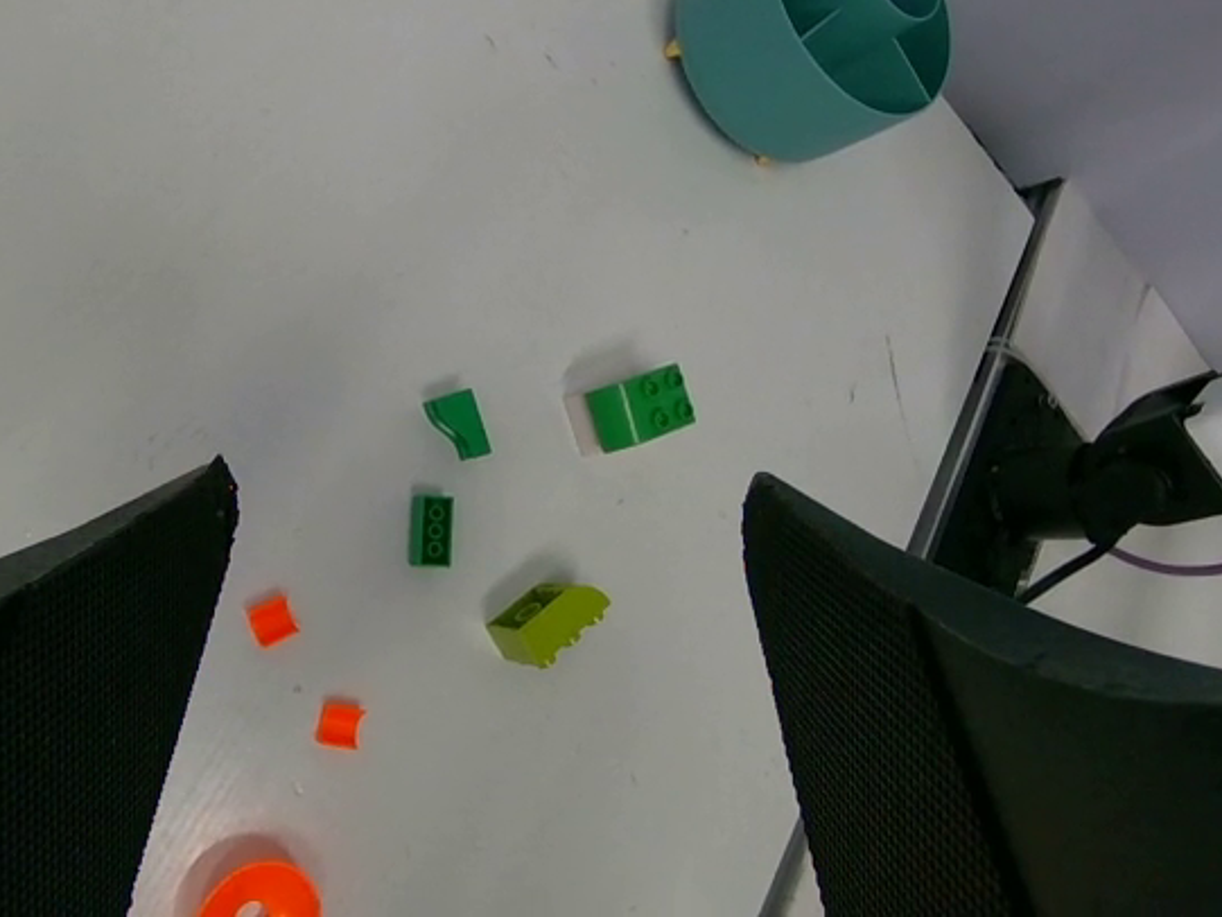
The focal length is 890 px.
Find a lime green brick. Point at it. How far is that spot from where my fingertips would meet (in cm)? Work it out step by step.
Where the fingertips would meet: at (483, 486), depth ≈ 14.9 cm
Lime green brick: at (547, 617), depth ≈ 39.4 cm
Forward = object depth − fingertip depth = 39.4 − 14.9 = 24.5 cm
Right of the fingertips ≈ 1.9 cm
Down from the fingertips ≈ 8.8 cm
Straight-line distance = √(forward² + right² + down²) = √(24.5² + 1.9² + 8.8²) = 26.1 cm
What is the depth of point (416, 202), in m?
0.429
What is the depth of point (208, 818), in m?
0.339
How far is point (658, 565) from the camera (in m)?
0.465
